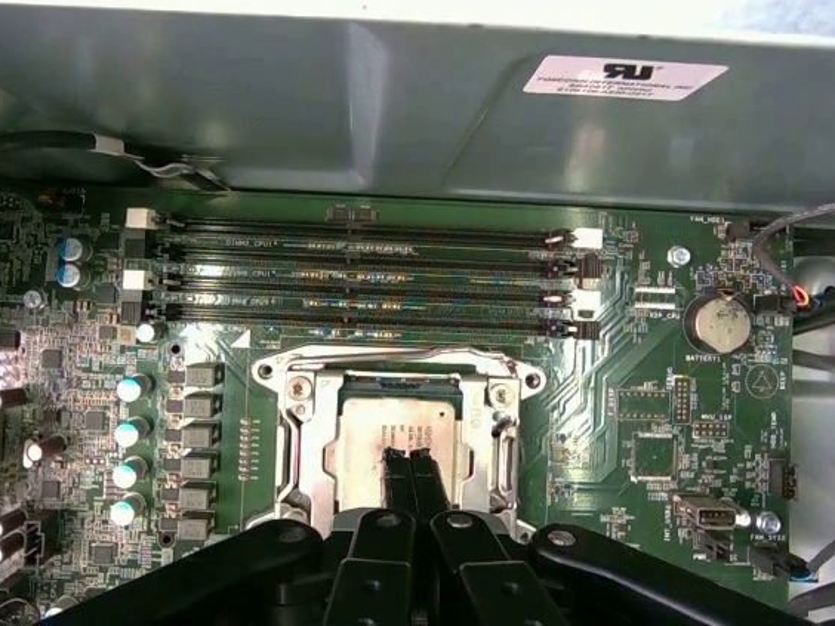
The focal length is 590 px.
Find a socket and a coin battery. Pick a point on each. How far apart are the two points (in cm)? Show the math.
Socket: at (296, 425), depth: about 20.4 cm
Coin battery: at (717, 317), depth: about 20.8 cm
Gap in the image plane: about 15.4 cm
Depth gap = 20.8 - 20.4 = 0.4 cm
Total distance = sqrt(gap in the image plane^2 + depth gap^2) = sqrt(15.4^2 + 0.4^2) = 15.4 cm
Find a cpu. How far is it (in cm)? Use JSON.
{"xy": [379, 425], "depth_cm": 20.2}
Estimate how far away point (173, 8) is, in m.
0.06
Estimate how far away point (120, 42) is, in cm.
10.4
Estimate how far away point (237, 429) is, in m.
0.21
